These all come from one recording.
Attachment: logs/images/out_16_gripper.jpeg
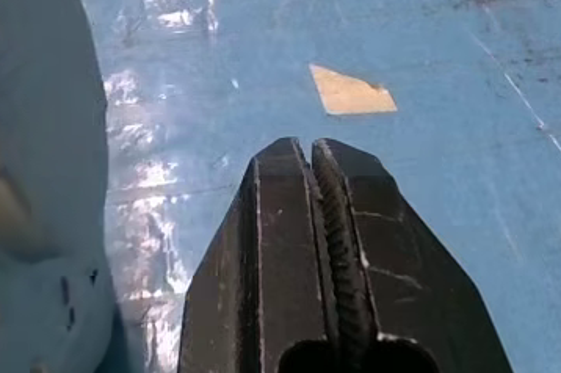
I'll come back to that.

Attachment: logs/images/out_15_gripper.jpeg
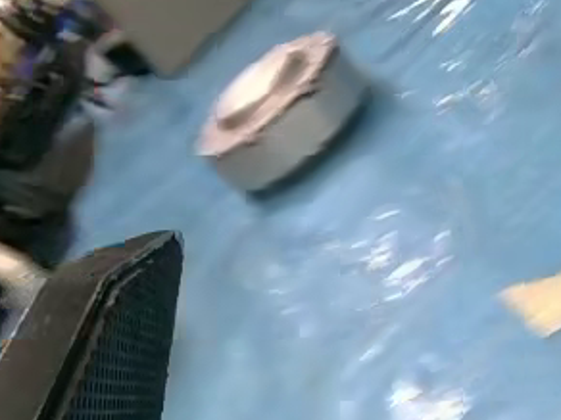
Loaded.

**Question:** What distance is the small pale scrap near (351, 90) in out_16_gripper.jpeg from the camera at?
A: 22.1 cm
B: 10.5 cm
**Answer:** A

